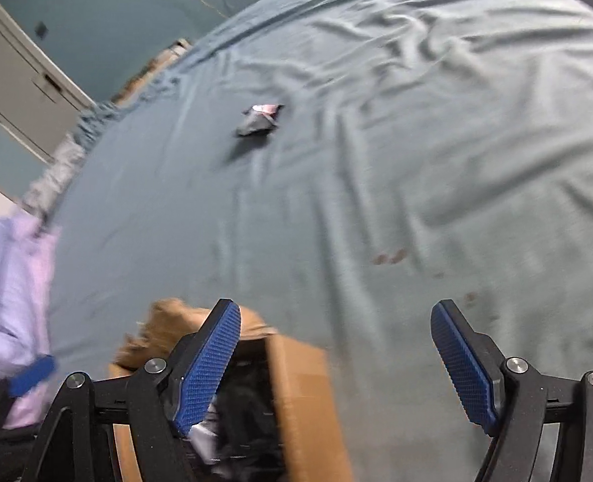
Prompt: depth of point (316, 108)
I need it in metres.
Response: 0.354 metres

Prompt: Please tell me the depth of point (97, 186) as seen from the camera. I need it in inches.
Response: 27.0 inches

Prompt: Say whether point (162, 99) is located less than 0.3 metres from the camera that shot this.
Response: nope

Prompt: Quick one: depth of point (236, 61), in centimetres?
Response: 55.6 centimetres

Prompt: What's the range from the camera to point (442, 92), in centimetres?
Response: 26.9 centimetres

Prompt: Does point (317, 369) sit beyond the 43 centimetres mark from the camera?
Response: nope

